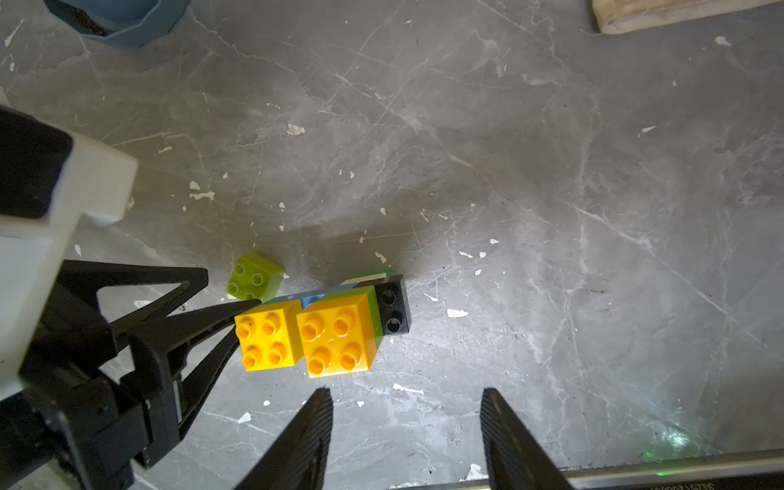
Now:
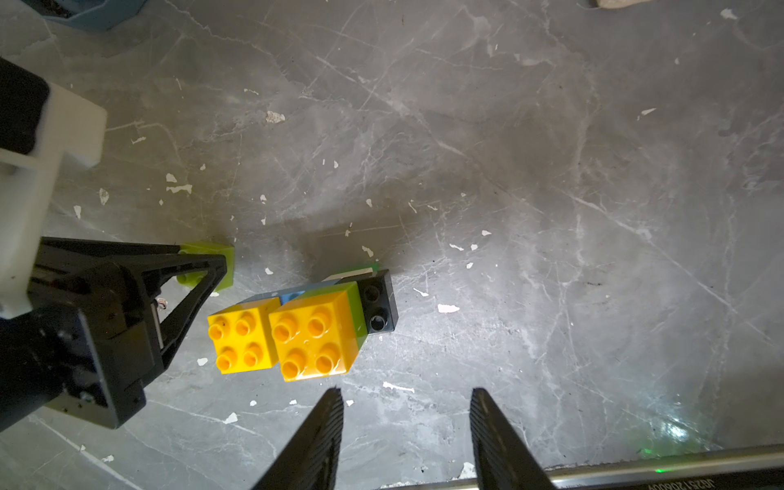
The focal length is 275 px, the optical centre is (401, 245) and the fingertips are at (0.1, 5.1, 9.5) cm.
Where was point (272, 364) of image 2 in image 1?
[295, 362]
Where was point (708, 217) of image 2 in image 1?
[706, 228]
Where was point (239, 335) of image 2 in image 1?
[265, 334]
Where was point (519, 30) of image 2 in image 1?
[526, 53]
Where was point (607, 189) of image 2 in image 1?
[610, 201]
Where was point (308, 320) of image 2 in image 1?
[333, 320]
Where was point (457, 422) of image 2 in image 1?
[464, 424]
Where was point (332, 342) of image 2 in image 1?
[355, 341]
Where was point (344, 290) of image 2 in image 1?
[364, 293]
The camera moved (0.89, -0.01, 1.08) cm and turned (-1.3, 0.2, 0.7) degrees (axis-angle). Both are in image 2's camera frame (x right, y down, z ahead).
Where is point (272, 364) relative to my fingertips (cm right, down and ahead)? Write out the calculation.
Same point in image 1: (295, 362)
Lens distortion: small
With the camera's turn undone = (295, 362) rotated by (1.3, -0.2, -0.7) degrees = (296, 356)
Disparity in x = 296 − 272 = 24 px
Pixels from centre = 296 − 401 = -105 px
Depth = (focal length × move right − pixels from centre × move ahead) ÷ disparity = (275 × 0.89 − (-105) × 1.08) ÷ 24 = (244.75 − (-113.4)) ÷ 24 = 358.15 ÷ 24 = 14.9 cm
Right of the camera ≈ -7.0 cm
Down from the camera ≈ 6.0 cm
Offset = (right, down, depth) − fingertips = (-7.0, 6.0, 14.9) − (0.1, 5.1, 9.5) = (-7.1, 0.9, 5.4) cm
Between the fingers? no
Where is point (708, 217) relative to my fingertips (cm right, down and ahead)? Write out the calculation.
Same point in image 1: (706, 228)
Lens distortion: small
With the camera's turn undone = (706, 228) rotated by (1.3, -0.2, -0.7) degrees = (704, 218)
Disparity in x = 704 − 708 = -4 px, too small to triangulate
Depth ≈ 19.2 cm
Right of the camera = (x − centre x) × depth ÷ focal length = (708 − 401) × 19.2 ÷ 275 = 21.4 cm
Down from the camera = (y − centre y) × depth ÷ focal length = (217 − 245) × 19.2 ÷ 275 = -2.0 cm
Offset = (right, down, depth) − fingertips = (21.4, -2.0, 19.2) − (0.1, 5.1, 9.5) = (21.3, -7.1, 9.7) cm
Between the fingers? no
